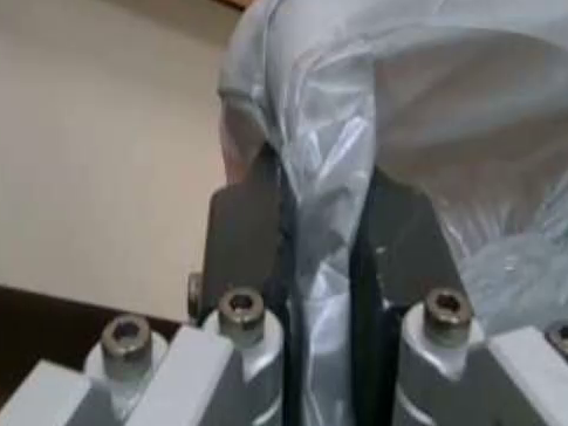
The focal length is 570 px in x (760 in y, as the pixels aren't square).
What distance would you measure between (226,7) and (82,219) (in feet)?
0.36

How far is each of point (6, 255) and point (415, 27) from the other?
0.760ft

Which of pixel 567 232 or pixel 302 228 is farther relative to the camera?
pixel 567 232

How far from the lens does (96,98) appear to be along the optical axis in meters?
0.27

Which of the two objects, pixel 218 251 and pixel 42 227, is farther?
pixel 42 227

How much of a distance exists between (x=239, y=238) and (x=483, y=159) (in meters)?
0.08

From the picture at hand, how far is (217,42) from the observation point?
0.28 meters

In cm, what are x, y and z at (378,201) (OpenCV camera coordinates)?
(1.9, -0.2, 11.8)

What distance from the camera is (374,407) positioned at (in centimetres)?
10.5

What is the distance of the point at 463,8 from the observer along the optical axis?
13.9 centimetres

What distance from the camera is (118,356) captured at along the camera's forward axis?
9.0cm

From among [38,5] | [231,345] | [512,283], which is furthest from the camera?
[38,5]

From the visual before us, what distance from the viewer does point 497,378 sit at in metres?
0.08

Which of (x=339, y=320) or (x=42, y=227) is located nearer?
(x=339, y=320)

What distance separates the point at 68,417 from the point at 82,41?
209mm

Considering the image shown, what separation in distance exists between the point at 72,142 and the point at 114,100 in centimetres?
2.6

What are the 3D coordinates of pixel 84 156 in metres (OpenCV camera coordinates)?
(-0.099, -0.021, 0.278)

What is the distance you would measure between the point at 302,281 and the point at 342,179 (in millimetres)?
18

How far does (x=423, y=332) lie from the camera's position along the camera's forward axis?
9.5 cm

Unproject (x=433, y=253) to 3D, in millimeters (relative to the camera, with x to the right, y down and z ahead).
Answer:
(28, 5, 108)

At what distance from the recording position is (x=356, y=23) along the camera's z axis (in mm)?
130

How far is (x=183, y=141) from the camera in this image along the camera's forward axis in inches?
11.42

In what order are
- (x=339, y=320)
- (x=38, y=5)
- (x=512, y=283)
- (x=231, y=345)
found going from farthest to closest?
1. (x=38, y=5)
2. (x=512, y=283)
3. (x=339, y=320)
4. (x=231, y=345)
